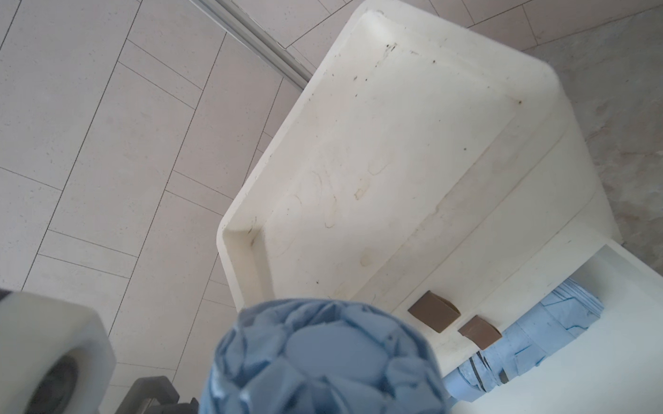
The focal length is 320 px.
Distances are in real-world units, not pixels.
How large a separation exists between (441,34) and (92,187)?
54.2 cm

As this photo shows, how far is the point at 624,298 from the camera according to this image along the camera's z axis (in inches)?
12.05

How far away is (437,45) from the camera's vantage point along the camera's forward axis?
0.750 ft

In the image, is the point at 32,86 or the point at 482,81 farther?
the point at 32,86

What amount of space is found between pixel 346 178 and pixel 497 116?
0.12 meters

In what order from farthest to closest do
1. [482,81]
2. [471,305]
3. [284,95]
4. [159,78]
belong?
[284,95] → [159,78] → [471,305] → [482,81]

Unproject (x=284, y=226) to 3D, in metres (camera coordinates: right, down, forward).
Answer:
(-0.051, 0.021, 0.330)

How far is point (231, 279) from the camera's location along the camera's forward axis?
31.4 centimetres

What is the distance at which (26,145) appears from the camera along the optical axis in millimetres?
457

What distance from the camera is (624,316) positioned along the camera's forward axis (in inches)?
11.83

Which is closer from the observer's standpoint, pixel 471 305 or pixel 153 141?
pixel 471 305

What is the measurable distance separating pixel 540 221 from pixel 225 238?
289 mm

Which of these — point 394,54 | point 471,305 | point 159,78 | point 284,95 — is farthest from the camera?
point 284,95

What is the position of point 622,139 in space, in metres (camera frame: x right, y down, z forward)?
(0.311, -0.065, 0.360)

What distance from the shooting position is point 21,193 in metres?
0.45

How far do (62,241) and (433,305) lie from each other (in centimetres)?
56.1

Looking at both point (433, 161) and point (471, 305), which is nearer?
point (433, 161)

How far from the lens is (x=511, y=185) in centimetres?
18.4

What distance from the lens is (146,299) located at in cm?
55.3

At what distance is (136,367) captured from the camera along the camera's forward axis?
0.55 meters

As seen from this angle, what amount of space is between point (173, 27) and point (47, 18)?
6.69 inches

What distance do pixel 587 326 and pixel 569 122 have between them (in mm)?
214

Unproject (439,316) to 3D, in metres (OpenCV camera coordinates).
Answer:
(0.078, 0.075, 0.227)
